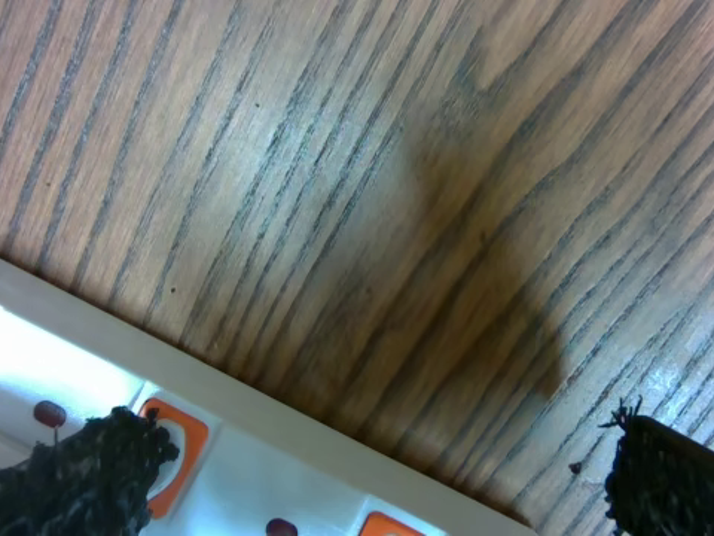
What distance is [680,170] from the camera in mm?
100

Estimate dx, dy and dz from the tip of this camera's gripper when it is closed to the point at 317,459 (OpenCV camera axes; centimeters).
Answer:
(-1.5, 0.8, 1.2)

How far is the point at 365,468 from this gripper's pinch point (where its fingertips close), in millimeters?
21

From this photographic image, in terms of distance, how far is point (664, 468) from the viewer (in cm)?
7.7

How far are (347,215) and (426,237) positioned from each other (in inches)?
0.75

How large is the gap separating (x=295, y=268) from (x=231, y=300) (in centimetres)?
1.8

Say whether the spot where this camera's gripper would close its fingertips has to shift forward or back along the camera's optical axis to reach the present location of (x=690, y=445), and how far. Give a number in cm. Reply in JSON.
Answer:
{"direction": "back", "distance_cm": 2.0}

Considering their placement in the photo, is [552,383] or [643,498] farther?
[552,383]

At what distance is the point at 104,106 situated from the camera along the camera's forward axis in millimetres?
115

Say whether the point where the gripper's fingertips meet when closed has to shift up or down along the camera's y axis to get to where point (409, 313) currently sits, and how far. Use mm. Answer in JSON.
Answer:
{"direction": "up", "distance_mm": 24}

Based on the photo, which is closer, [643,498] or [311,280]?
[643,498]

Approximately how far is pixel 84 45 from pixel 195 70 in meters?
0.027

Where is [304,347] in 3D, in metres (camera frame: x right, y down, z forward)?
(-0.013, 0.020, 0.120)

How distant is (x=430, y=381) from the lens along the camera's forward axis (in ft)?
0.385

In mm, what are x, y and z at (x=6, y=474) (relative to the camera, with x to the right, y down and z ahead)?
(-47, 28, 68)

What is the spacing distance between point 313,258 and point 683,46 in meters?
0.092

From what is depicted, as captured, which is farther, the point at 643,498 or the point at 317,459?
the point at 317,459

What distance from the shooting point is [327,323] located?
118 millimetres

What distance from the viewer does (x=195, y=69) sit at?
111 mm

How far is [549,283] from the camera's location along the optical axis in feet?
0.357

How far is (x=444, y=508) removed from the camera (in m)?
0.110

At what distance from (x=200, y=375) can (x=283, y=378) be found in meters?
0.020

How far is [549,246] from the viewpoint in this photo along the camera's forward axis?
0.107 m

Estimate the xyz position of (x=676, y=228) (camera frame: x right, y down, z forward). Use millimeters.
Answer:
(71, -9, 102)

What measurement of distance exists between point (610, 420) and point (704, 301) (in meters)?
0.035
